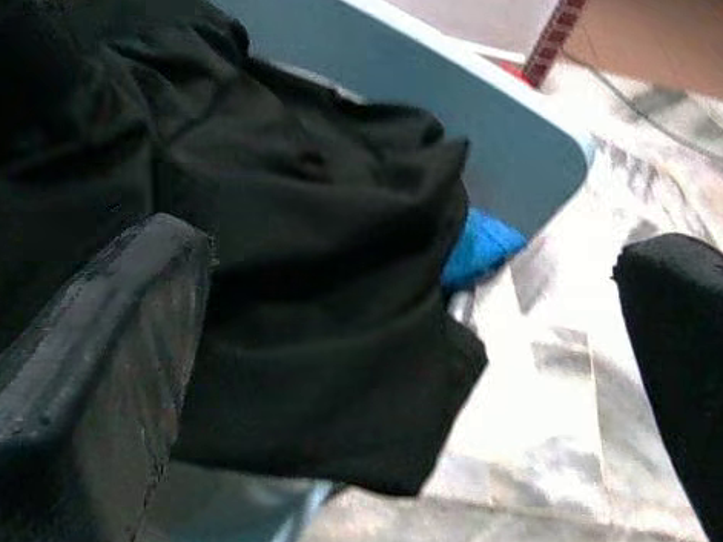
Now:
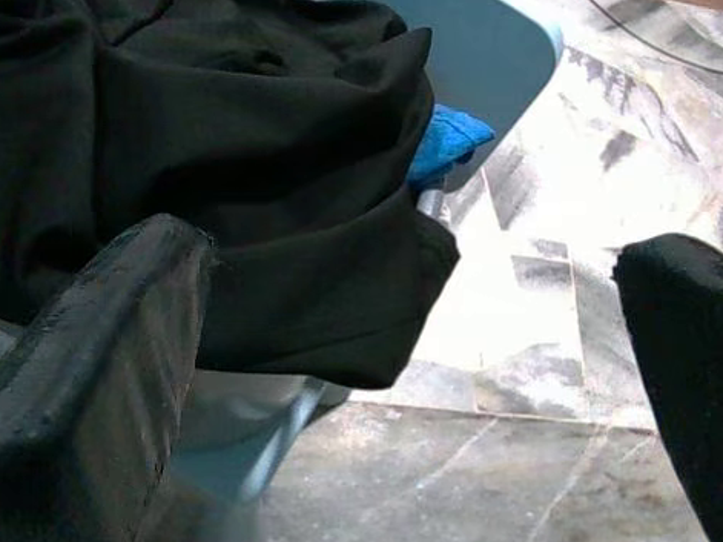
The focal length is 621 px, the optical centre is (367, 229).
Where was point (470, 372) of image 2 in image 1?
[486, 462]
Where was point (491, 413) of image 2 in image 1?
[506, 507]
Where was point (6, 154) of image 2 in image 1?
[64, 248]
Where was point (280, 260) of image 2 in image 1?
[315, 364]
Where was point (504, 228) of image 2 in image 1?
[524, 312]
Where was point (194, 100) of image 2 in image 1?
[243, 204]
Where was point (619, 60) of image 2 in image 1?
[642, 150]
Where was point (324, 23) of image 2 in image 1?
[365, 123]
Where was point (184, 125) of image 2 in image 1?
[232, 228]
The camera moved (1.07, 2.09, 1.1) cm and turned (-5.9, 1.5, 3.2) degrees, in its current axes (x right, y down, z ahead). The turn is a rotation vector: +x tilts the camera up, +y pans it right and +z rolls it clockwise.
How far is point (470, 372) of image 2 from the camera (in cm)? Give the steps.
Same point in image 1: (486, 462)
Lens distortion: small
Without the rotation = (486, 462) rotated by (5.9, -1.5, -3.2) degrees = (476, 384)
Parallax in y = 384 - 372 = 12 px
Pixels from centre = 384 - 229 = 155 px
Depth = (focal length * move down - pixels from centre * move ahead) / parallax = (621 * 2.09 - 155 * 1.1) / 12 = (1297.89 - 170.5) / 12 = 1127.39 / 12 = 93.9 cm
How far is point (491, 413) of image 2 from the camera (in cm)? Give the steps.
Same point in image 1: (506, 507)
Lens distortion: small
Without the rotation = (506, 507) rotated by (5.9, -1.5, -3.2) degrees = (497, 425)
Parallax in y = 425 - 413 = 12 px
Pixels from centre = 425 - 229 = 196 px
Depth = (focal length * move down - pixels from centre * move ahead) / parallax = (621 * 2.09 - 196 * 1.1) / 12 = (1297.89 - 215.6) / 12 = 1082.29 / 12 = 90.2 cm
